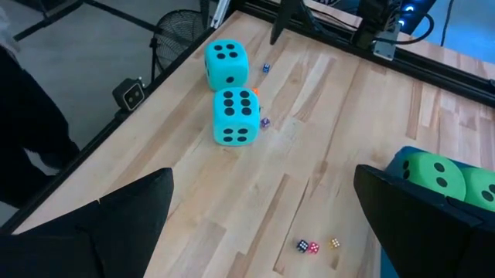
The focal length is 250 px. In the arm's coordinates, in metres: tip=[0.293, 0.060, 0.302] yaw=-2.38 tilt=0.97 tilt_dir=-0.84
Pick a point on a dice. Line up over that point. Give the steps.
Dice: pixel (303, 245)
Spot straight below the gripper: (241, 272)
Gap right in the image ≈ 0.095 m
Gap up in the image ≈ 0.038 m
Image right, in the arm's axes = (cos(yaw), sin(yaw)) = (cos(-2.38), sin(-2.38)) = (-0.724, -0.690)
Image up, in the arm's axes = (-sin(yaw), cos(yaw)) = (0.690, -0.724)
Move = gap right * image right + gap up * image up = 0.095 * (-0.724, -0.690) + 0.038 * (0.690, -0.724) = (-0.043, -0.093) m
New position = tip + move = (0.293, 0.060) + (-0.043, -0.093) = (0.250, -0.033) m
Distance to move = sqrt((-0.043)^2 + (-0.093)^2) = 0.102 m
Lined up to begin with (within 0.02 m)? 0.102 >= 0.02, so no
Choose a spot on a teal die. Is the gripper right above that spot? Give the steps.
Teal die: pixel (236, 103)
Spot straight below the gripper: (241, 272)
Gap right in the image ≈ -0.016 m
Gap up in the image ≈ 0.250 m
Image right, in the arm's axes = (cos(yaw), sin(yaw)) = (cos(-2.38), sin(-2.38)) = (-0.724, -0.690)
Image up, in the arm's axes = (-sin(yaw), cos(yaw)) = (0.690, -0.724)
Move = gap right * image right + gap up * image up = -0.016 * (-0.724, -0.690) + 0.250 * (0.690, -0.724) = (0.184, -0.170) m
New position = tip + move = (0.293, 0.060) + (0.184, -0.170) = (0.477, -0.110) m
Distance to move = sqrt(0.184^2 + (-0.170)^2) = 0.251 m
Lined up (within 0.02 m)? 0.251 >= 0.02, so no
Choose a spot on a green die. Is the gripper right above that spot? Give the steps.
Green die: pixel (431, 171)
Spot straight below the gripper: (241, 272)
Gap right in the image ≈ 0.297 m
Gap up in the image ≈ 0.137 m
Image right, in the arm's axes = (cos(yaw), sin(yaw)) = (cos(-2.38), sin(-2.38)) = (-0.724, -0.690)
Image up, in the arm's axes = (-sin(yaw), cos(yaw)) = (0.690, -0.724)
Move = gap right * image right + gap up * image up = 0.297 * (-0.724, -0.690) + 0.137 * (0.690, -0.724) = (-0.120, -0.304) m
New position = tip + move = (0.293, 0.060) + (-0.120, -0.304) = (0.173, -0.244) m
Distance to move = sqrt((-0.120)^2 + (-0.304)^2) = 0.327 m
Lined up (within 0.02 m)? 0.327 >= 0.02, so no
